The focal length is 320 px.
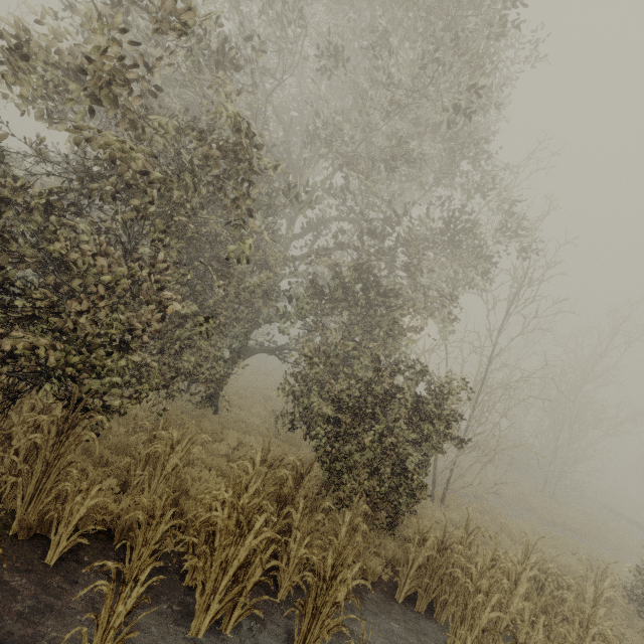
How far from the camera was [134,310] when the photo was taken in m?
5.60

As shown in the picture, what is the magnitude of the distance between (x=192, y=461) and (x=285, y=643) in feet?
14.0

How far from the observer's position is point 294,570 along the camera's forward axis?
16.5 ft

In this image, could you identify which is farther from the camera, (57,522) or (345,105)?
(345,105)

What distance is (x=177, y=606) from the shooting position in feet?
13.9

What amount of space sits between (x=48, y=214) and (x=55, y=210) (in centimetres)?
11

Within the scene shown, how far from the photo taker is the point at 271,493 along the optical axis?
581 cm

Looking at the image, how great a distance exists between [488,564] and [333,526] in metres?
2.86

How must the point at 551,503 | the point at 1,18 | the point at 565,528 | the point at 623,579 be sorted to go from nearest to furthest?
1. the point at 1,18
2. the point at 623,579
3. the point at 565,528
4. the point at 551,503

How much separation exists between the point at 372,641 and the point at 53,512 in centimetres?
497

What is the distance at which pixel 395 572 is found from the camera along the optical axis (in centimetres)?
696

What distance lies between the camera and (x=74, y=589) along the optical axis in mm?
3916

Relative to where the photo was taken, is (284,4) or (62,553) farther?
(284,4)

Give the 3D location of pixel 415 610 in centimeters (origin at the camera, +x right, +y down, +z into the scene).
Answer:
(173, 537, 600)

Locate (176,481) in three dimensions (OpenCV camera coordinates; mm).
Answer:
(-2596, 2848, 5750)

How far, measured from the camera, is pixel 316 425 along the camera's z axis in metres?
7.92

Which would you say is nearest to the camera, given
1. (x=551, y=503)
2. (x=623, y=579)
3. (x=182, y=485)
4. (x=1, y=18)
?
(x=1, y=18)

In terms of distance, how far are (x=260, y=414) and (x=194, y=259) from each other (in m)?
7.23

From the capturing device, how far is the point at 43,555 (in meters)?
4.15

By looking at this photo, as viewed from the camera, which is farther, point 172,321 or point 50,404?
point 172,321

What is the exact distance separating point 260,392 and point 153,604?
12.8 metres

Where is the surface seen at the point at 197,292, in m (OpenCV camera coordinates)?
(-3.36, -0.80, 8.71)

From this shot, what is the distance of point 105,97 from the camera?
3557 mm
